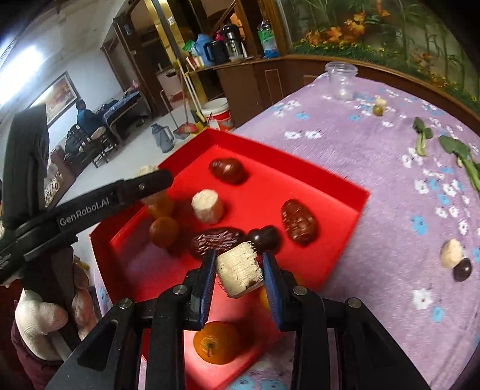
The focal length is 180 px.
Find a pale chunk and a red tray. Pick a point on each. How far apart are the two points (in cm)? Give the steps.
Pale chunk: at (208, 206), depth ≈ 17.0 cm
Red tray: at (336, 186), depth ≈ 16.2 cm
Gap in the image plane ≈ 12.7 cm
Depth gap = 17.0 − 16.2 = 0.8 cm
Total distance = √(gap in the image plane² + depth gap²) = √(12.7² + 0.8²) = 12.7 cm
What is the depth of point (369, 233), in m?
0.146
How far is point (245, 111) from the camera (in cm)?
149.3
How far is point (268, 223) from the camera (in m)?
0.179
